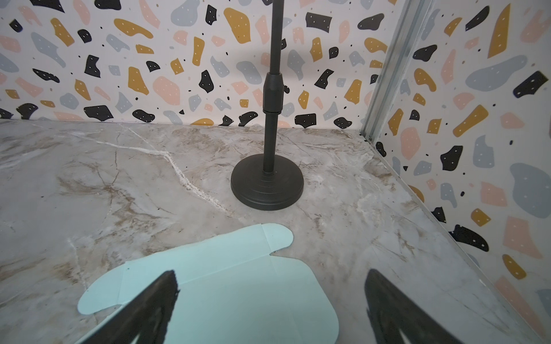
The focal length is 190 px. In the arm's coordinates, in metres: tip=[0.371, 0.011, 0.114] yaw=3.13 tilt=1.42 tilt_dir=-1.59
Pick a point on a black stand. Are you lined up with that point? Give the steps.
Black stand: pixel (267, 177)
Going straight down, the gripper lands: below the picture
Error right in the picture ≈ 0.003 m
Error up in the picture ≈ 0.181 m
Picture right, in the arm's axes = (cos(yaw), sin(yaw)) = (cos(3.13), sin(3.13)) = (-1.000, 0.012)
Picture up, in the arm's axes = (-sin(yaw), cos(yaw)) = (-0.012, -1.000)
Move = error right × picture right + error up × picture up = 0.003 × (-1.000, 0.012) + 0.181 × (-0.012, -1.000) = (-0.005, -0.181) m
Target = tip + move = (0.371, 0.011) + (-0.005, -0.181) = (0.366, -0.170) m
Length of the move = √((-0.005)² + (-0.181)²) = 0.181 m
Lined up (within 0.02 m)? 0.181 ≥ 0.02, so no
